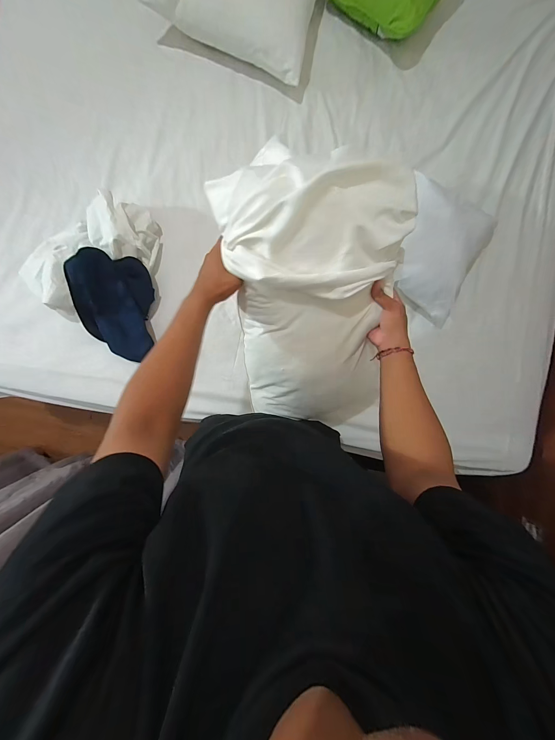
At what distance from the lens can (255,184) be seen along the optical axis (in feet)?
1.433

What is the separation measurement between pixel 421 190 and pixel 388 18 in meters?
0.611

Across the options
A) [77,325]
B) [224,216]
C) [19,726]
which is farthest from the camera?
[77,325]

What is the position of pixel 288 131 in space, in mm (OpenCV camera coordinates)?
(39, -804, 923)

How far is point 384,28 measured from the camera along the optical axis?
88.6cm

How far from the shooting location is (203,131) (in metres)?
0.899

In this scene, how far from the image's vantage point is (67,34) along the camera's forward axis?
844 millimetres

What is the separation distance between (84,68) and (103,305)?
772mm

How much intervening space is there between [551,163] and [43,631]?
1558 millimetres

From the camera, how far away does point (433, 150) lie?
36.77 inches

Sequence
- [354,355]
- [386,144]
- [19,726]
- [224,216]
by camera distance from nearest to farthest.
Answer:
1. [19,726]
2. [224,216]
3. [354,355]
4. [386,144]

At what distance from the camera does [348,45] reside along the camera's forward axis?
0.933 metres

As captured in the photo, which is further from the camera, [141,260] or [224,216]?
[141,260]

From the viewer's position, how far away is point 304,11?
31.79 inches

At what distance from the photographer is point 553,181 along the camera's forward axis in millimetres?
920

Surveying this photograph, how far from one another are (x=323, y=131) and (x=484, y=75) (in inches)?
22.44

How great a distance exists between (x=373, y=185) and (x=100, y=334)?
0.812m

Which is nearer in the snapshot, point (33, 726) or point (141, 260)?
point (33, 726)

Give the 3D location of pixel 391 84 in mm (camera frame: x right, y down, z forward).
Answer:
(390, -972, 933)

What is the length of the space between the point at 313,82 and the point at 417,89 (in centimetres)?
40.0

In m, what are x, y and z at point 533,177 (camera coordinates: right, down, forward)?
(0.867, -0.649, 0.920)

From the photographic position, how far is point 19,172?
0.867m

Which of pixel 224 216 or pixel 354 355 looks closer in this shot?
pixel 224 216
